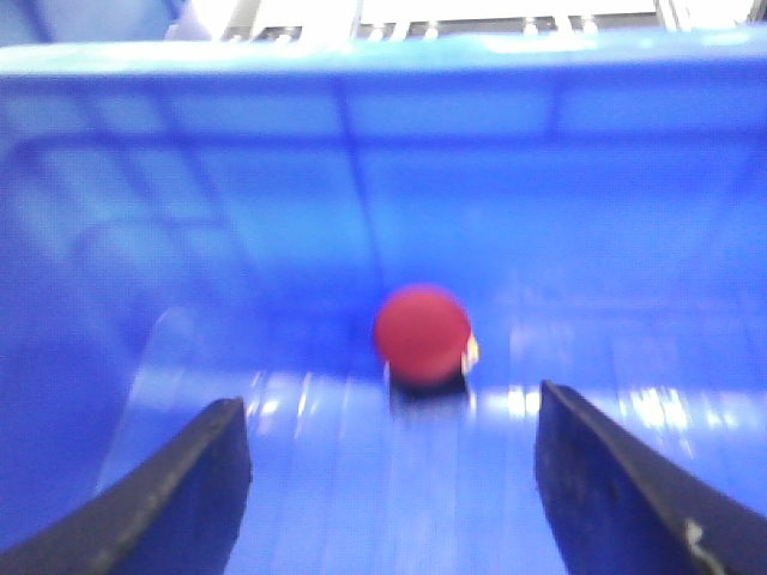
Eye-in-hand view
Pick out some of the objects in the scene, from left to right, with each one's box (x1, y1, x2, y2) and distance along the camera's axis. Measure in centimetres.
- blue plastic bin: [0, 28, 767, 575]; 26.1 cm
- red ball: [374, 285, 472, 386]; 22.0 cm

